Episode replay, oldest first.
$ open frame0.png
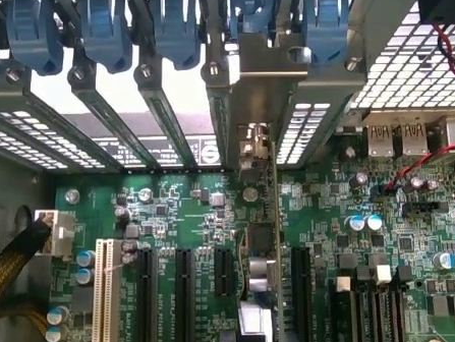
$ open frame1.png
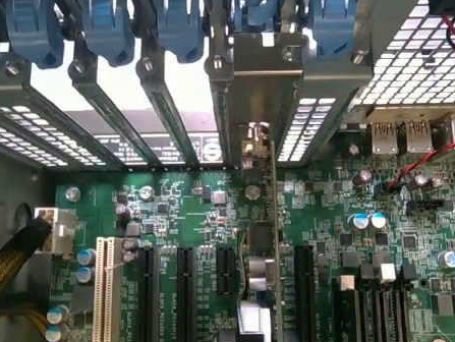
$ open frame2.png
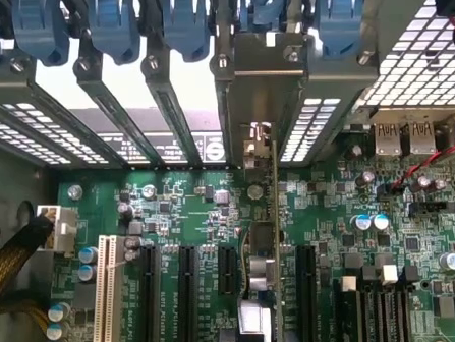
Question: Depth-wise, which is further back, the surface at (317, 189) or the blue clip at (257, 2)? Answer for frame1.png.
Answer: the surface at (317, 189)

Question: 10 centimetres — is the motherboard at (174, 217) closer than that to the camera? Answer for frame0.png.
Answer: no

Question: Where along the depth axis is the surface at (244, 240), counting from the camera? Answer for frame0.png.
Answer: 21.4 centimetres

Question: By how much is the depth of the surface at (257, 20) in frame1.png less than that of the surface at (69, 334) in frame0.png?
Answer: 9.3 centimetres

